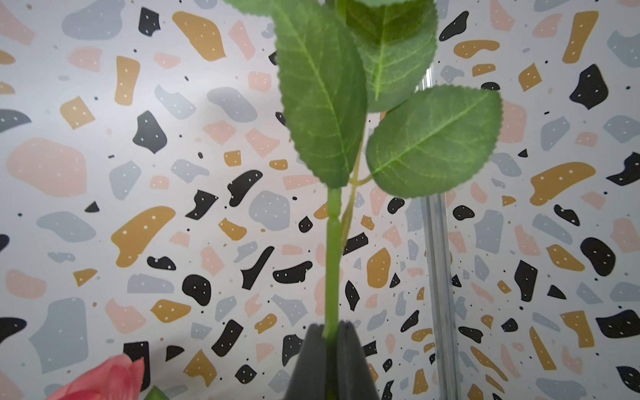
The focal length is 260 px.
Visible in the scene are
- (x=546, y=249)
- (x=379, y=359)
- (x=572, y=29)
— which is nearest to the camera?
(x=572, y=29)

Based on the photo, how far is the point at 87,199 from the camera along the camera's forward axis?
291 mm

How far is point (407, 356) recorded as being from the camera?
50.6cm

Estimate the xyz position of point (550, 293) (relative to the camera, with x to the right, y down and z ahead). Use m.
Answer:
(0.326, 0.122, 0.354)

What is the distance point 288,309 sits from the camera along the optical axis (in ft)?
1.303

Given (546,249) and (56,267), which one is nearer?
(56,267)

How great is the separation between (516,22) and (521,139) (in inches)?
5.74

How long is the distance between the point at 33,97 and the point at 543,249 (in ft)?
2.053

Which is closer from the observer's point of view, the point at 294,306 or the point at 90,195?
the point at 90,195

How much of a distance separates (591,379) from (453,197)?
0.282 m

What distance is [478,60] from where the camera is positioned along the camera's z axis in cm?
37.4

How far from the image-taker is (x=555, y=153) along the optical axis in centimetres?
31.8

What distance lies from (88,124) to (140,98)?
0.057 m

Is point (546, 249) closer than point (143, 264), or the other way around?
point (143, 264)

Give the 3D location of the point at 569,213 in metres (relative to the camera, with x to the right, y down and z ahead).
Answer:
(0.321, 0.015, 0.317)

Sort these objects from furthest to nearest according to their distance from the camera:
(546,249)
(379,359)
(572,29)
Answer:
(379,359)
(546,249)
(572,29)

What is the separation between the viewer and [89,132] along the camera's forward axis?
28.7cm

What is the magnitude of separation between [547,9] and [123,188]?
542 mm

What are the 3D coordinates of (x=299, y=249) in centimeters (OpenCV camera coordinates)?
(-2.9, 6.9, 39.6)

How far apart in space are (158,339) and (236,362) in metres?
0.105

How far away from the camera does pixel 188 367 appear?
34.7cm

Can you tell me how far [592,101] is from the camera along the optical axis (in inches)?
10.98

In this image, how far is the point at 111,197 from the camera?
11.79 inches
